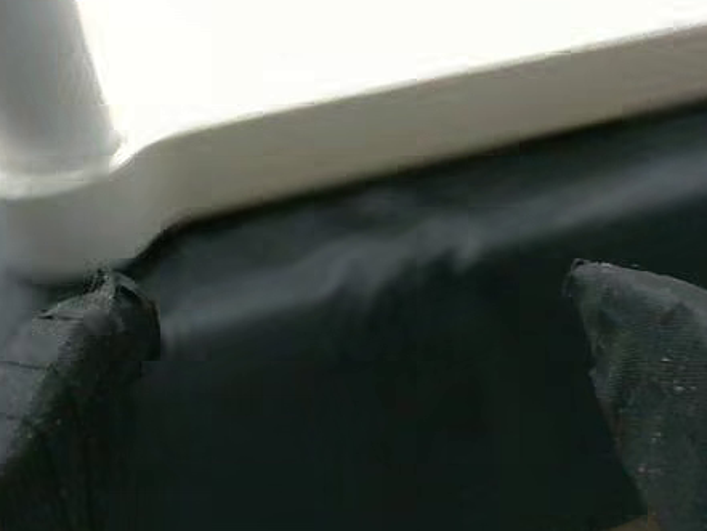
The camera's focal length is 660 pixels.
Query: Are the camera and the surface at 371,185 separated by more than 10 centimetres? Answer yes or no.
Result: Yes.
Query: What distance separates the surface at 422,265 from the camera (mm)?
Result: 181 millimetres.
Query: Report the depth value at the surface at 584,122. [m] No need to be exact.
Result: 0.23 metres.
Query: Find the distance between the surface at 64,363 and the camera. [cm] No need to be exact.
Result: 7 centimetres.
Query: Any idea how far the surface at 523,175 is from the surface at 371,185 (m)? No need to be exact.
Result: 0.05 metres.
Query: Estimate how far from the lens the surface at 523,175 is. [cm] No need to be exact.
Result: 21 centimetres.
